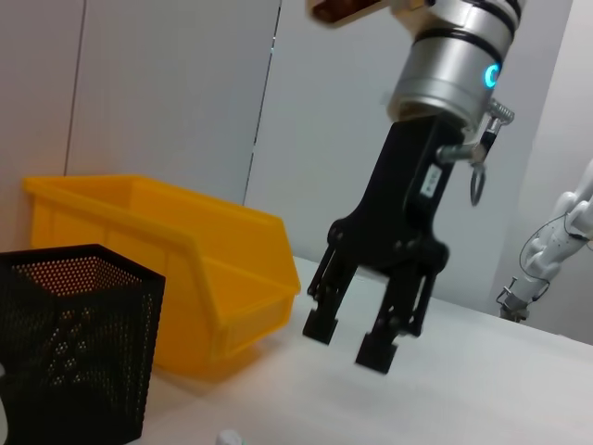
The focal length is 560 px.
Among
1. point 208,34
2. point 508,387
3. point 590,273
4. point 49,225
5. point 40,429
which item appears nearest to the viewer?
point 40,429

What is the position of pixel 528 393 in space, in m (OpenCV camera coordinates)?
(0.232, 0.164, 0.555)

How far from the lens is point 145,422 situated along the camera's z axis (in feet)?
1.256

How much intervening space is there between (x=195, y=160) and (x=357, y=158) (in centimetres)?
25.3

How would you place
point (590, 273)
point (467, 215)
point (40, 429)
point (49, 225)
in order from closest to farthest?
point (40, 429) → point (49, 225) → point (467, 215) → point (590, 273)

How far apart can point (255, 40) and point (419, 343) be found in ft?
1.569

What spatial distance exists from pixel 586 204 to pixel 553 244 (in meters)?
0.160

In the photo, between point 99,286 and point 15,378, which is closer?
point 15,378

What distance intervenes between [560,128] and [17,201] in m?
2.184

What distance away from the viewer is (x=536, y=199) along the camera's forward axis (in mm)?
2265

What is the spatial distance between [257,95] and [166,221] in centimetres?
35.1

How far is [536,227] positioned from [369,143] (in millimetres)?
1714

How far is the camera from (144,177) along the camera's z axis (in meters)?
0.594

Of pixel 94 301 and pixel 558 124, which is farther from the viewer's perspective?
pixel 558 124

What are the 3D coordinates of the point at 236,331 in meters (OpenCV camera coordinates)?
(-0.042, 0.083, 0.442)

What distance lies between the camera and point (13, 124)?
46.4cm

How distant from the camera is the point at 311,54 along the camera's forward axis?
0.854 meters

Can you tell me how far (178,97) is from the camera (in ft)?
2.200

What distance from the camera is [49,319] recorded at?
0.293 metres

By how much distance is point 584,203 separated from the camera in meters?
1.844

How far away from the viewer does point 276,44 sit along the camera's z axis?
867mm

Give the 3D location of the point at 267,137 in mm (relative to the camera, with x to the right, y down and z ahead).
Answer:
(-36, -139, 893)

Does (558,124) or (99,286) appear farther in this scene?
(558,124)
